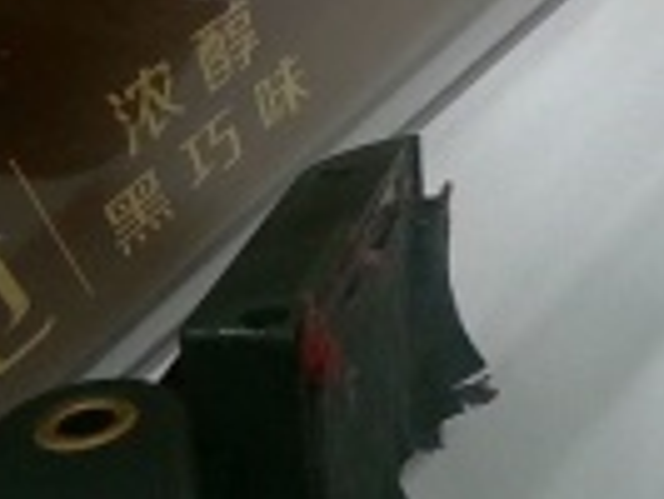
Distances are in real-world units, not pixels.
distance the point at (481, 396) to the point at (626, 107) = 1.7 inches
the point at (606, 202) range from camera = 5.0 inches
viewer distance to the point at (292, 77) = 4.4 inches
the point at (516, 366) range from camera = 4.6 inches
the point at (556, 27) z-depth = 5.5 inches
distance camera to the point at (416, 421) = 4.2 inches
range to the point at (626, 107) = 5.2 inches
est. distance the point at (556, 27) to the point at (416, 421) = 2.4 inches
